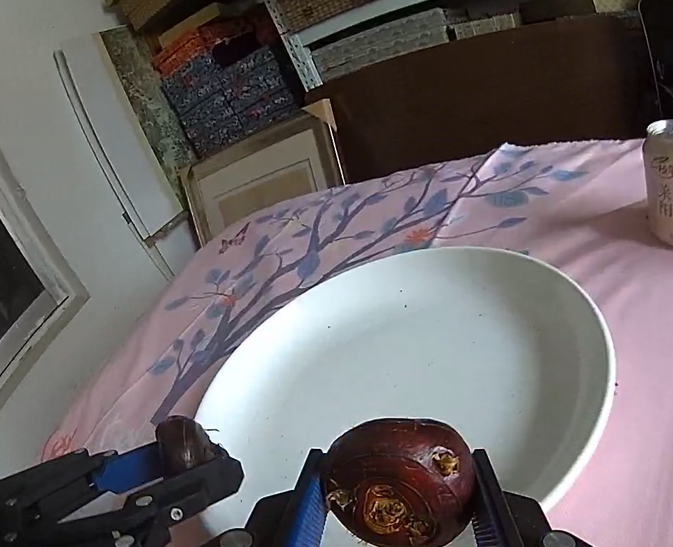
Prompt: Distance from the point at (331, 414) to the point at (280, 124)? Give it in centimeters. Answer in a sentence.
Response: The segment joining the point at (280, 124) and the point at (331, 414) has a length of 114.2 cm.

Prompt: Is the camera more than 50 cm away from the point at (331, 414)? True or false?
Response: False

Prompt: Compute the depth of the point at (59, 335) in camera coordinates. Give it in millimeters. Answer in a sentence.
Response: The point at (59, 335) lies at roughly 1151 mm from the camera.

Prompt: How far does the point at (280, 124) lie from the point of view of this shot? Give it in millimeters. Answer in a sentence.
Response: Relative to the camera, the point at (280, 124) sits at a depth of 1250 mm.

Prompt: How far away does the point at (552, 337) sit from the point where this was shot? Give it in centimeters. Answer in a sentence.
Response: Relative to the camera, the point at (552, 337) sits at a depth of 22.4 cm.

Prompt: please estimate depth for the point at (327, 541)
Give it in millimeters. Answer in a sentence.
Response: The point at (327, 541) sits 182 mm from the camera.

